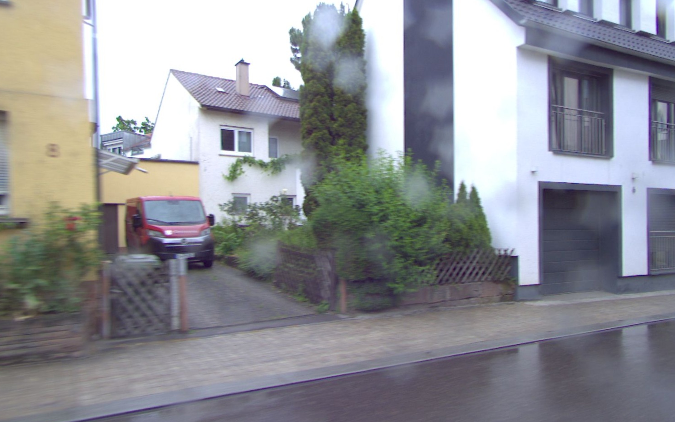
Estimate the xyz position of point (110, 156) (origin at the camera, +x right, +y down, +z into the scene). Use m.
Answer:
(-5.20, -1.19, 9.97)

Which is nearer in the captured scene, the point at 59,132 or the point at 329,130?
the point at 59,132

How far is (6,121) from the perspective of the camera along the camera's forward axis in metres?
5.44

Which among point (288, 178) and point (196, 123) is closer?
point (196, 123)

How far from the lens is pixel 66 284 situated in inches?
209

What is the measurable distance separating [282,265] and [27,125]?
5939mm

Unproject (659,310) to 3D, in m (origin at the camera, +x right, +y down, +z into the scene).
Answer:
(6.25, 1.88, 9.06)

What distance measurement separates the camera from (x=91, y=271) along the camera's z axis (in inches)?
227

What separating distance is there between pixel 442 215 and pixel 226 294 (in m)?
4.65

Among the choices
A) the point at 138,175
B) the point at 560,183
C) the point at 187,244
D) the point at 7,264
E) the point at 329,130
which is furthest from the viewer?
the point at 138,175

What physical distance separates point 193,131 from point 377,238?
15067mm

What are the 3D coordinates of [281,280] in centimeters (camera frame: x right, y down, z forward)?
(-125, 147, 976)

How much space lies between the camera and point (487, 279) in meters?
9.69

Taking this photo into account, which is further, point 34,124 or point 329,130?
point 329,130

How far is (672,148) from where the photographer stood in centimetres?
1368

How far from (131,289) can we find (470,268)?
6.65m

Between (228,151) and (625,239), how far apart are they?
627 inches

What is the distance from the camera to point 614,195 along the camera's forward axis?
466 inches

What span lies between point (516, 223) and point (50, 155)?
889cm

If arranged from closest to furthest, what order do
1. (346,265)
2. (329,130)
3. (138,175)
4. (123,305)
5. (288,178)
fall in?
(123,305) → (346,265) → (329,130) → (138,175) → (288,178)

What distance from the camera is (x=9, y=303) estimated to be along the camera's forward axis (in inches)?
197

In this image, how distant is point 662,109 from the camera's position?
13.5 meters

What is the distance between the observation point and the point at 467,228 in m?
9.36
